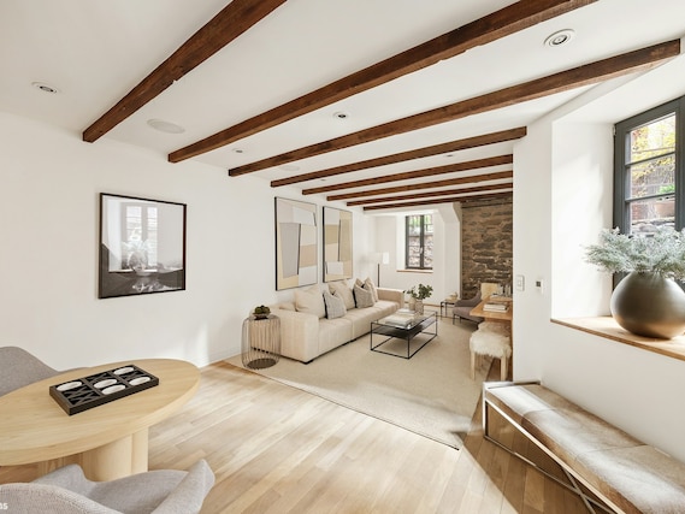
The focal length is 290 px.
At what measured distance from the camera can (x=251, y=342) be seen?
400cm

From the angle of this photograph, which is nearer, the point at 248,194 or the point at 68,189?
the point at 68,189

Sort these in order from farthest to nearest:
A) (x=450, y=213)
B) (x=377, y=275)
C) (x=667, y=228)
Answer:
(x=377, y=275)
(x=450, y=213)
(x=667, y=228)

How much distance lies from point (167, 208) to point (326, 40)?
2.63m

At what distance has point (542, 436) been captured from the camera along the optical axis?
1.58 metres

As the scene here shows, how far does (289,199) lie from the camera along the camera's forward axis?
4.69 m

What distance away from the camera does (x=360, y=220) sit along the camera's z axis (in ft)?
21.9

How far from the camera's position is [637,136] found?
6.58ft

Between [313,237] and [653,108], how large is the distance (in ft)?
14.0

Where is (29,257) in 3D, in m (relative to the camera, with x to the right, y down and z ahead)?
(-2.50, 0.00, 2.45)

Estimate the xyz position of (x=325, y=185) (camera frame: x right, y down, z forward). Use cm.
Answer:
(-26, -115, 468)

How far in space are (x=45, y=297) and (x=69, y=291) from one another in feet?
0.49

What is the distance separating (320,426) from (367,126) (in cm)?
252

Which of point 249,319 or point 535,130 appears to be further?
point 249,319

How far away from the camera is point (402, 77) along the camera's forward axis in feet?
5.68

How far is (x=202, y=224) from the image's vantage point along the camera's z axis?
142 inches

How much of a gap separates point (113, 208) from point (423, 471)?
341 cm

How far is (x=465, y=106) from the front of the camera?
1.96 metres

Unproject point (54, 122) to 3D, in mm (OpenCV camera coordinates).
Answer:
(-2357, -1110, 2503)

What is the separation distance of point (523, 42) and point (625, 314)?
5.58ft

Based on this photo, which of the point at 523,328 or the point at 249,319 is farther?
the point at 249,319

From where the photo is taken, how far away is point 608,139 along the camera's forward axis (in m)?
2.15

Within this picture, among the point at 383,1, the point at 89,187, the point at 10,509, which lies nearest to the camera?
the point at 10,509
